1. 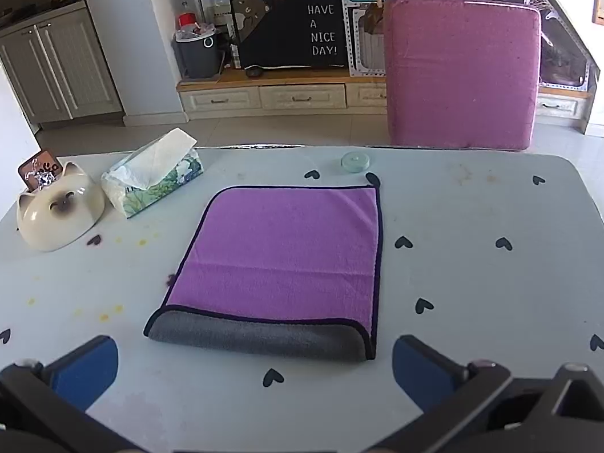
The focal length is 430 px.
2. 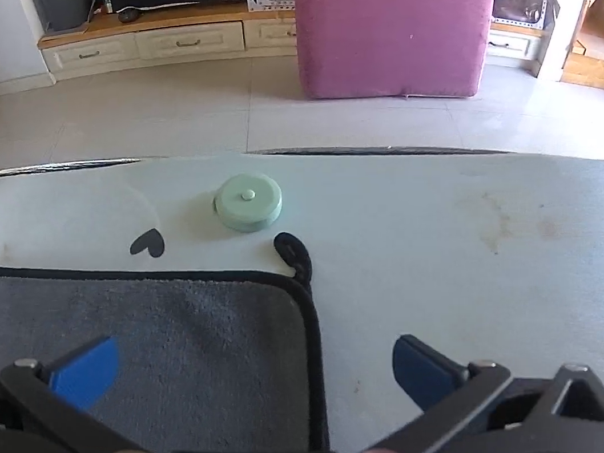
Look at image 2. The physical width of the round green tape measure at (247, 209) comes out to 5.2 centimeters.
